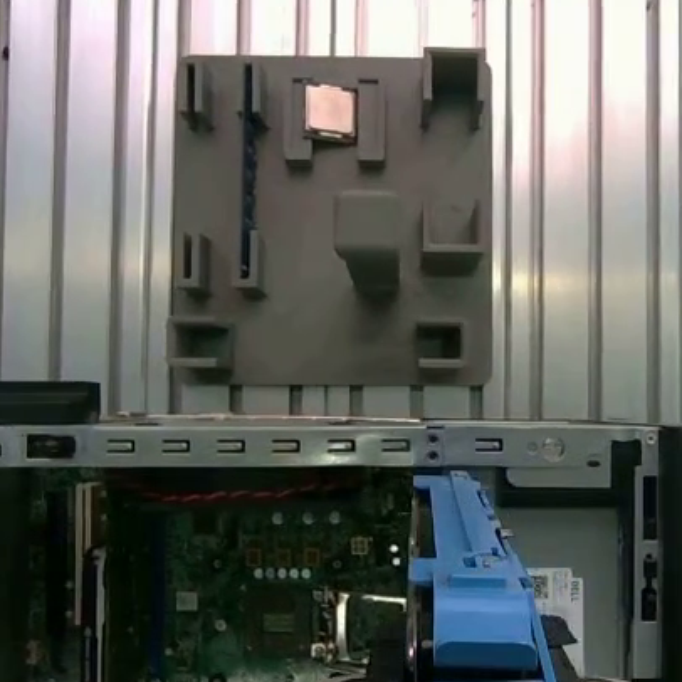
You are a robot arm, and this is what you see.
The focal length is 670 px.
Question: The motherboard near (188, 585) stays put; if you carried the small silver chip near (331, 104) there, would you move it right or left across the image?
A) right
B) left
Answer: B

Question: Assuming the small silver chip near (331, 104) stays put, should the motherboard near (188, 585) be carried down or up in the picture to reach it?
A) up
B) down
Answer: A

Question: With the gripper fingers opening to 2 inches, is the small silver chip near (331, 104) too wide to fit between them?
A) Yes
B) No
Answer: B

